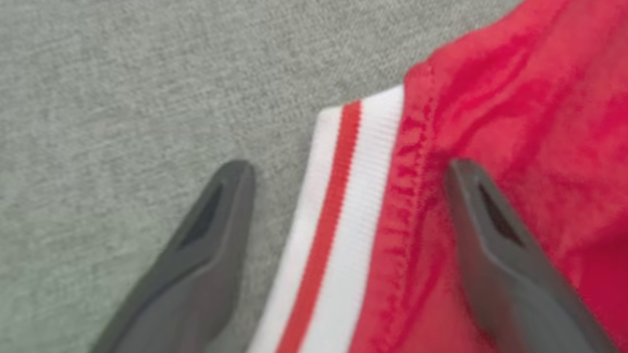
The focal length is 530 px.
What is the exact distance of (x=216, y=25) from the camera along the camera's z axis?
0.12 meters

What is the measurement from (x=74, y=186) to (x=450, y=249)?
0.07 m

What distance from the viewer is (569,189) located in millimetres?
91

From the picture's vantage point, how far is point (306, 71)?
11.1cm

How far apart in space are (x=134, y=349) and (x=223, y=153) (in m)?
0.04

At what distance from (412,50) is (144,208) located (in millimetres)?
63

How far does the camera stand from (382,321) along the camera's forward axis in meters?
0.09

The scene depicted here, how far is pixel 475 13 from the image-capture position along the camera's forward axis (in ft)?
0.37

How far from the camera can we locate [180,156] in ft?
0.35

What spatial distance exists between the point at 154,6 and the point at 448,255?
8.7cm

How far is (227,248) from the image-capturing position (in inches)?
3.38

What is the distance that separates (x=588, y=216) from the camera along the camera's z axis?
8.7 cm

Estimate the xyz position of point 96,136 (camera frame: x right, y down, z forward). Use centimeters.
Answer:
(-4.4, -0.8, 11.0)

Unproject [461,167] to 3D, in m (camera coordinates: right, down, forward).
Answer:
(0.027, -0.001, 0.094)

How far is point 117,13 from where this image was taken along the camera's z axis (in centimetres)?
12.4

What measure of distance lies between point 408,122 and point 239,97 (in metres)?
0.04

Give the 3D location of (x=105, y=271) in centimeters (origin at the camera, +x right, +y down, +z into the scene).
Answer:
(-3.7, 1.7, 9.8)

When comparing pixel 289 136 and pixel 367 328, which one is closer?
pixel 367 328

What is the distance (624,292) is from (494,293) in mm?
25
